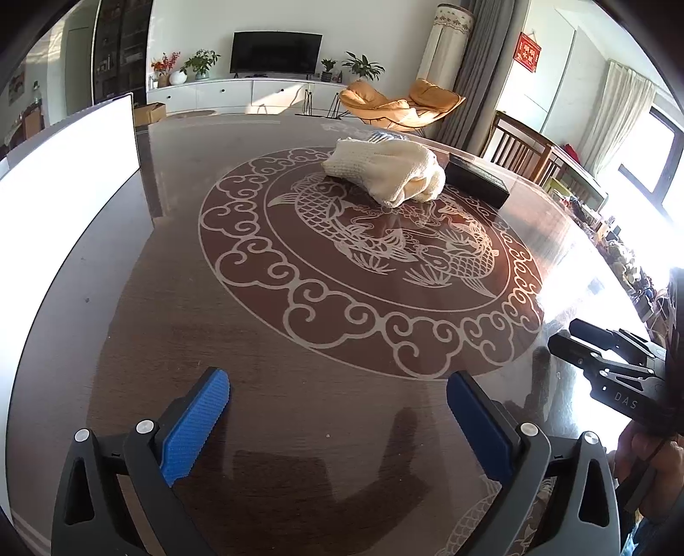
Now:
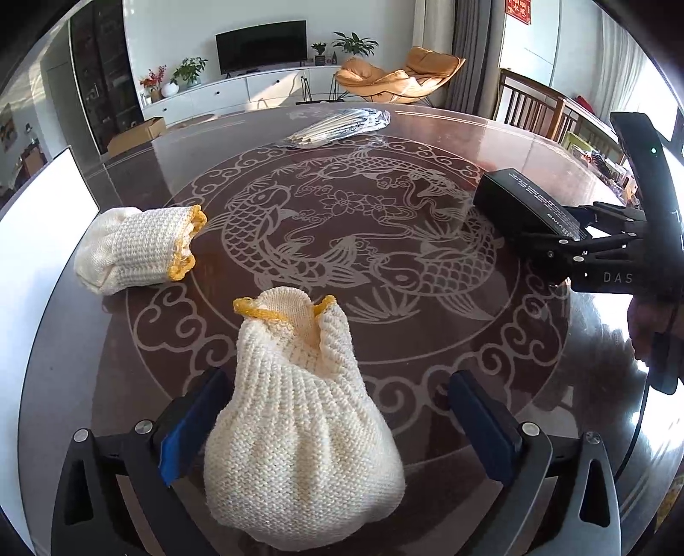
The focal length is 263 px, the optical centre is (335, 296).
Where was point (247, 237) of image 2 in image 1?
[320, 214]
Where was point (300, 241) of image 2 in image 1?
[363, 225]
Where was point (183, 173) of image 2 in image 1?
[234, 153]
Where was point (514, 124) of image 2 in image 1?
[500, 164]
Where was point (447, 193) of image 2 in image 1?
[458, 214]
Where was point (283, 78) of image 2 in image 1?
[287, 87]
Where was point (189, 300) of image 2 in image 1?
[276, 251]
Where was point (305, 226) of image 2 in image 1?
[364, 216]
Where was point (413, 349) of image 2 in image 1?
[451, 305]
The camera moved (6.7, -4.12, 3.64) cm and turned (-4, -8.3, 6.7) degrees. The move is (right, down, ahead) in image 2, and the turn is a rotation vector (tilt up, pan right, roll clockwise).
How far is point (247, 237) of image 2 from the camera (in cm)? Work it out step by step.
Match in image 1: (320, 214)
Lens distortion: small
Corrected for the turn = (320, 214) rotated by (4, 8.3, -6.7) degrees = (347, 194)
Disparity in x = 347 - 247 = 100 px
Pixels from centre = 347 - 335 = 12 px
Depth = (focal length × move right - pixels from centre × move ahead) / disparity = (263 × 6.7 - 12 × 3.64) / 100 = (1762.1 - 43.68) / 100 = 1718.42 / 100 = 17.2 cm
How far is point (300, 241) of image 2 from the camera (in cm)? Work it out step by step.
Match in image 1: (363, 225)
Lens distortion: small
Corrected for the turn = (363, 225) rotated by (4, 8.3, -6.7) degrees = (393, 198)
Disparity in x = 393 - 300 = 93 px
Pixels from centre = 393 - 335 = 58 px
Depth = (focal length × move right - pixels from centre × move ahead) / disparity = (263 × 6.7 - 58 × 3.64) / 93 = (1762.1 - 211.12) / 93 = 1550.98 / 93 = 16.7 cm
